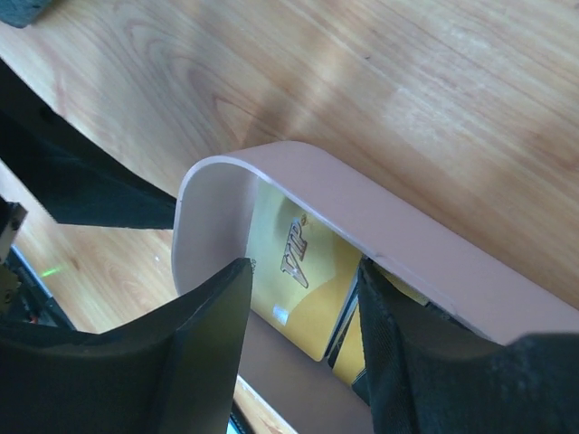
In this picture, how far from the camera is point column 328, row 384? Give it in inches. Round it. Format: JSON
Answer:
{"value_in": 7}
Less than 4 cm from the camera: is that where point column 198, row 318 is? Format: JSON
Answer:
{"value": false}
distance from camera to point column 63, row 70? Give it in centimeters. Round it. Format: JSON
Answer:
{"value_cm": 28}
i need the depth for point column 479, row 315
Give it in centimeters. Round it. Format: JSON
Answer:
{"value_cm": 10}
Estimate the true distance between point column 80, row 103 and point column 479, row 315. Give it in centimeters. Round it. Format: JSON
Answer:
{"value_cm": 29}
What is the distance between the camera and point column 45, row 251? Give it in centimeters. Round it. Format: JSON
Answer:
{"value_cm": 45}
